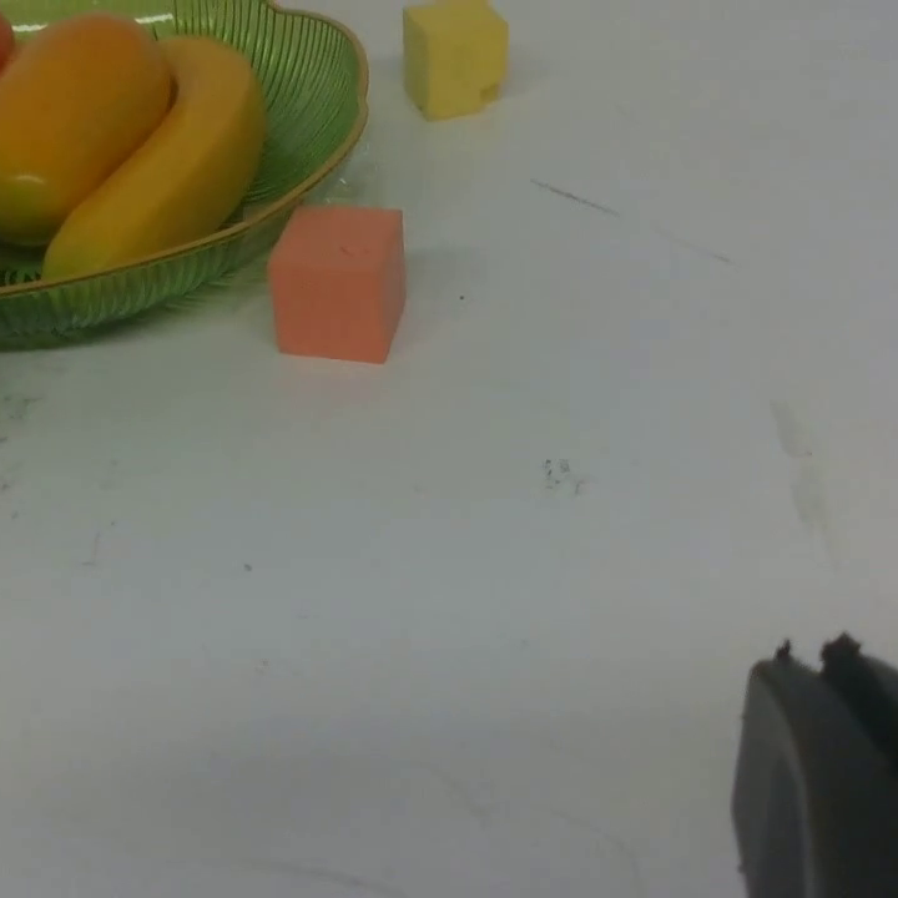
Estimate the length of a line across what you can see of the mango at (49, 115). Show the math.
Physical size ≈ 5.2 cm
Edges: (3, 71), (110, 173)
Size in the image = √((110 - 3)² + (173 - 71)²) = 148 px
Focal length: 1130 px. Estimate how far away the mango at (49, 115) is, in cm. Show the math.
Distance = focal length × physical size / size in the image = 1130 × 5.2 / 148 = 39.7 cm
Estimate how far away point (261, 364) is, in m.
0.358
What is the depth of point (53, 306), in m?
0.340
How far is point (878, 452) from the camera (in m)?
0.314
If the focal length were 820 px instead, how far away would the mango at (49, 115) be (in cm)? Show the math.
Distance = focal length × physical size / size in the image = 820 × 5.2 / 148 = 28.8 cm
